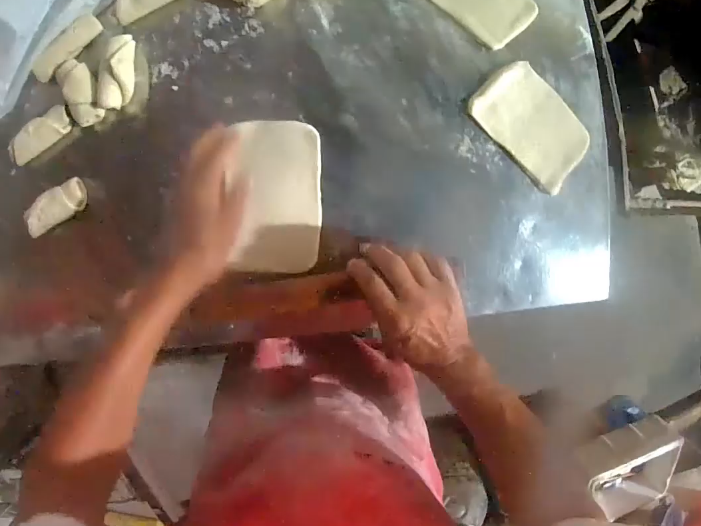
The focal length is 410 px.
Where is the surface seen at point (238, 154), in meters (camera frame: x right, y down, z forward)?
(-0.122, -0.122, 0.430)

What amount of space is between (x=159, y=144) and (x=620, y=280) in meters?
1.762

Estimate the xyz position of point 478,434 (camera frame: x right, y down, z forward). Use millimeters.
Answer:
(132, 173, 378)

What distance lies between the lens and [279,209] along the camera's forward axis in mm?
445

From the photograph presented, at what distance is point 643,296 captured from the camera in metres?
1.520

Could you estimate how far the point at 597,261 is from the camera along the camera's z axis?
1.628ft

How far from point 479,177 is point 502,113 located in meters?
0.089

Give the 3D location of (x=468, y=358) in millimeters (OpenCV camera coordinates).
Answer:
(119, 95, 394)

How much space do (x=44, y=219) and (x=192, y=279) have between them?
25.8 centimetres

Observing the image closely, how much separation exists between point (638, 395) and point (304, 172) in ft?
5.470

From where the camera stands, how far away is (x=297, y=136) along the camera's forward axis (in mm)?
436

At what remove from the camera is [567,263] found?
1.624ft

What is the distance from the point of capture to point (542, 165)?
467 millimetres

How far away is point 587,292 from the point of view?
505 millimetres

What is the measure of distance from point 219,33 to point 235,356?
1.709ft

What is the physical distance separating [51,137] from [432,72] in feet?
1.573

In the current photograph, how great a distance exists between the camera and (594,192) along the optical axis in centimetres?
47.8

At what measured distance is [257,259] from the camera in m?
0.452
